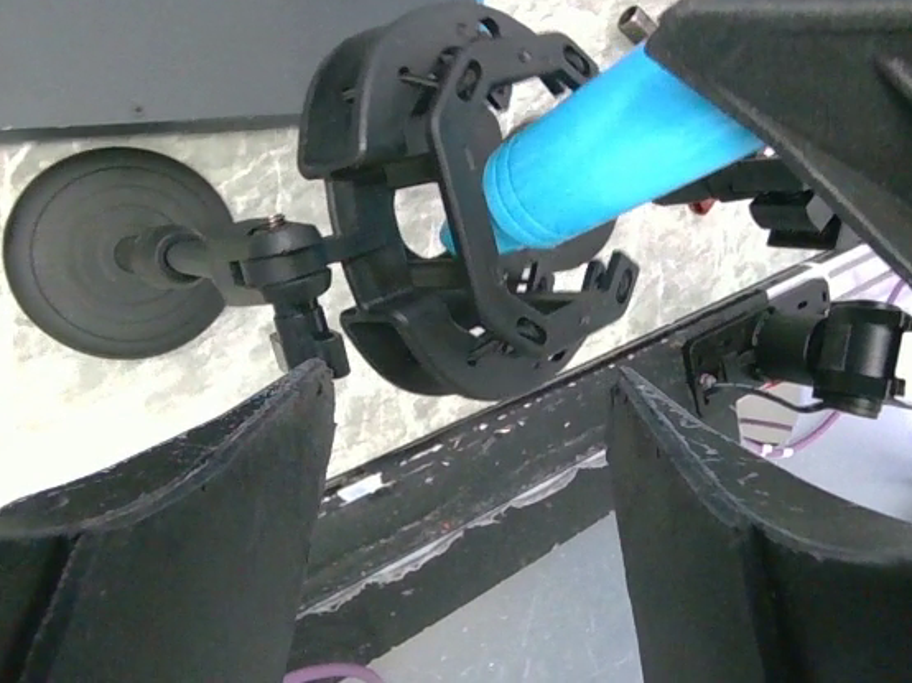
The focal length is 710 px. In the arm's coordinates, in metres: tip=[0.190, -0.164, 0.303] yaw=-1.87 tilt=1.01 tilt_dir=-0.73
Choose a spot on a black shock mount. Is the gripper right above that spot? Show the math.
Black shock mount: at (461, 206)
Where the gripper would land: (419, 364)
Error right in the image: about 0.007 m
Error up in the image: about 0.038 m
Image right, in the arm's axes = (cos(yaw), sin(yaw)) = (cos(-1.87), sin(-1.87)) = (-0.295, -0.956)
Image up, in the arm's axes = (-sin(yaw), cos(yaw)) = (0.956, -0.295)
Move = error right * image right + error up * image up = 0.007 * (-0.295, -0.956) + 0.038 * (0.956, -0.295) = (0.034, -0.018) m
Target = tip + move = (0.190, -0.164) + (0.034, -0.018) = (0.224, -0.182) m
Distance to move = sqrt(0.034^2 + (-0.018)^2) = 0.038 m
Lined up (within 0.02 m)? 0.038 >= 0.02, so no
